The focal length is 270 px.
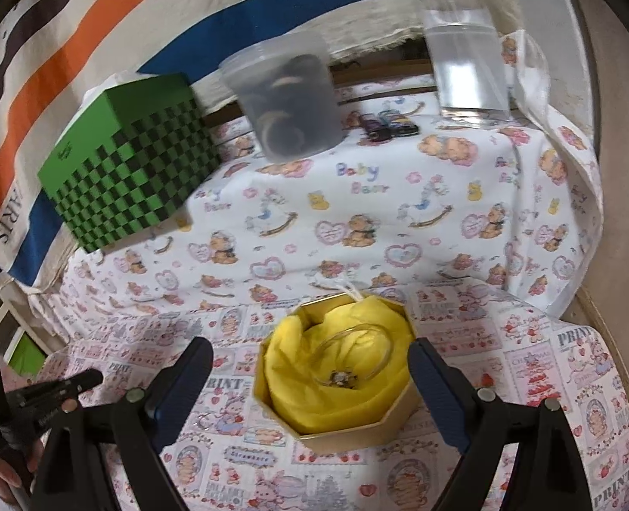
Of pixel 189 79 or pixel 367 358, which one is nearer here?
pixel 367 358

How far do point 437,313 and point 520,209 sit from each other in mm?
123

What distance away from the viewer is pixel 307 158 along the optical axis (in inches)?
8.14

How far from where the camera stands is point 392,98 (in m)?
0.245

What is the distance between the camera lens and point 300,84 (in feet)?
0.572

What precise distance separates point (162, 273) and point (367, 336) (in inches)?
9.45

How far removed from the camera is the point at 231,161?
0.281 metres

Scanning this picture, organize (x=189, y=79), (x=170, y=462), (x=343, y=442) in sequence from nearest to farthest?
(x=343, y=442)
(x=170, y=462)
(x=189, y=79)

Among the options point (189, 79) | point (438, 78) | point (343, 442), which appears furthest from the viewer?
point (189, 79)

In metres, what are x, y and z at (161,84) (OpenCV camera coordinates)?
(-0.153, -0.176, 0.192)

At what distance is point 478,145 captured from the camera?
6.40 inches

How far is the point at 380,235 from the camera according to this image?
9.00 inches

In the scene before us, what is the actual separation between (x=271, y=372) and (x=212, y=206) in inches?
5.91

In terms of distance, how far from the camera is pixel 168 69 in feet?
0.702

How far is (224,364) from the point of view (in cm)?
23.8

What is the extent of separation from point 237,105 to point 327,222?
0.192m

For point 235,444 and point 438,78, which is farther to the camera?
point 438,78

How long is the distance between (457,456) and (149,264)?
35.2 centimetres

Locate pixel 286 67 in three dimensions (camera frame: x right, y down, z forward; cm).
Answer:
(-2.0, -14.3, 16.2)

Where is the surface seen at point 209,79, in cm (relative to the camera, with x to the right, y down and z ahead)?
(-11.7, -20.1, 23.2)

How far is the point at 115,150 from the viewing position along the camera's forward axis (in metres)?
0.160

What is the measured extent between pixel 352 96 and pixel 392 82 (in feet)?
0.161

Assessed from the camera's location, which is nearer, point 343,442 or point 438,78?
point 343,442
